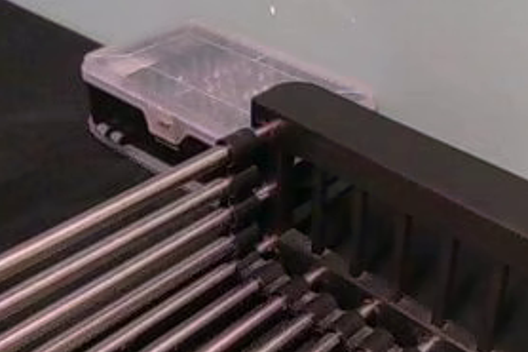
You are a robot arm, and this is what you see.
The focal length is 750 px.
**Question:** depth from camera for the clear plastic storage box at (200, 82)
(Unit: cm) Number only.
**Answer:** 42.2

